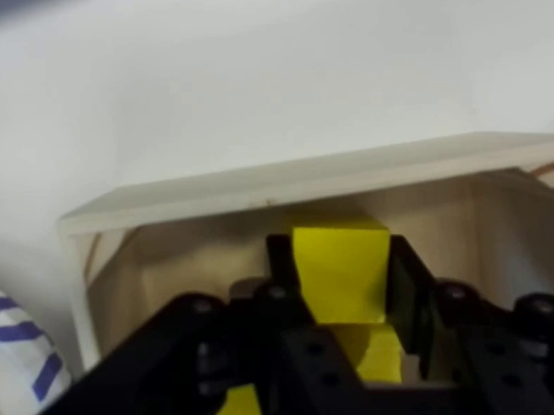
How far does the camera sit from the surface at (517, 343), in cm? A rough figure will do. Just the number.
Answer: 10
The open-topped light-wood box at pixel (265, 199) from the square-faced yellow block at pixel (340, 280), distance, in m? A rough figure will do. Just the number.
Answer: 0.05
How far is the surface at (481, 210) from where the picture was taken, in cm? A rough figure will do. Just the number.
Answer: 18
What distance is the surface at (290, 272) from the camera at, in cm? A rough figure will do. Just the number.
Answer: 14
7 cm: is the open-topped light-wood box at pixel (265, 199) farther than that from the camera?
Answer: Yes
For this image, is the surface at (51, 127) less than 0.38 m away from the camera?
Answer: Yes
